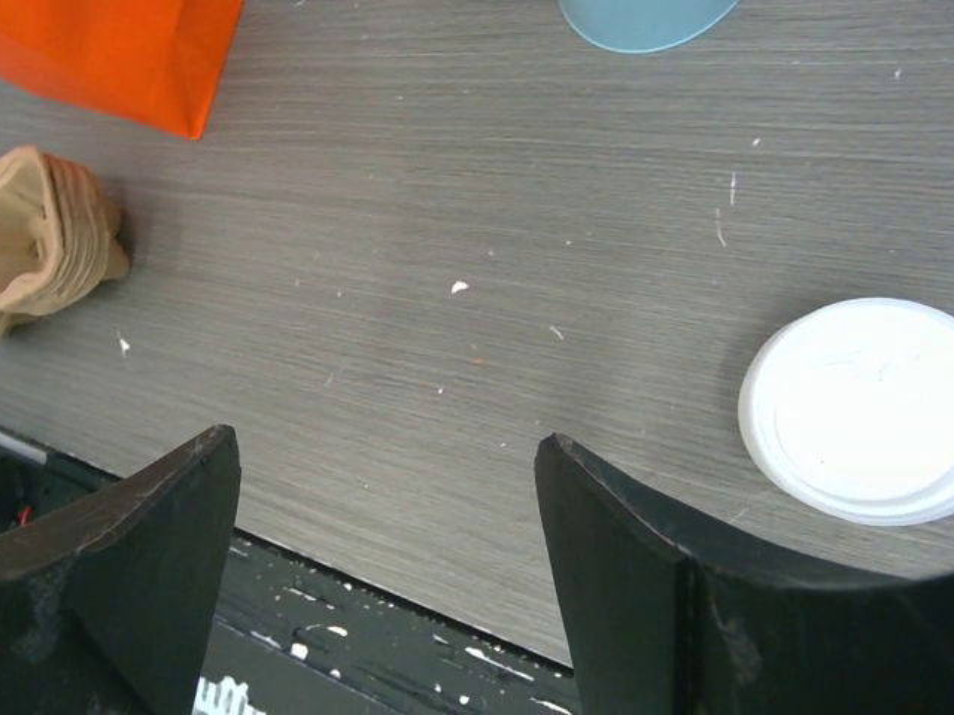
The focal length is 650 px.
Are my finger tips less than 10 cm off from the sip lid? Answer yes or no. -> No
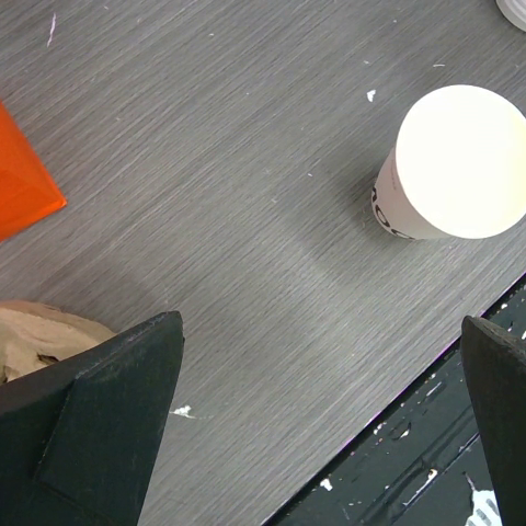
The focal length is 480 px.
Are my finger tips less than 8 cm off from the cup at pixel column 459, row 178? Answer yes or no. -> No
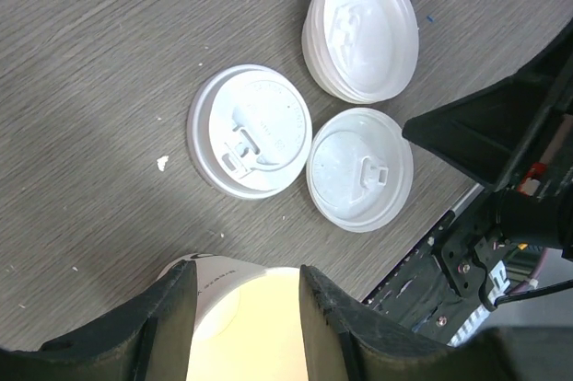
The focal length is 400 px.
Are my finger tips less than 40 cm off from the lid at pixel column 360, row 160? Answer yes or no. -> Yes
